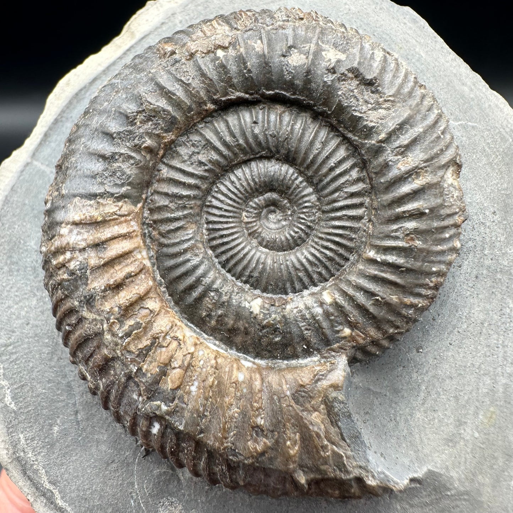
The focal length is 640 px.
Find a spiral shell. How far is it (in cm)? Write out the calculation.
Location: (250, 242)
Opposite edges: (203, 475), (300, 12)
Span in pixels = sqrt((300 - 203)^2 + (475 - 12)^2) = 473 px
Actual span ≈ 6.9 cm
Distance from the camera = focal length * actual span / span in pixels = 640 * 6.9 / 473 = 9.3 cm
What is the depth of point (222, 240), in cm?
9.6
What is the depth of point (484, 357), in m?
0.108
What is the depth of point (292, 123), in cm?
9.5
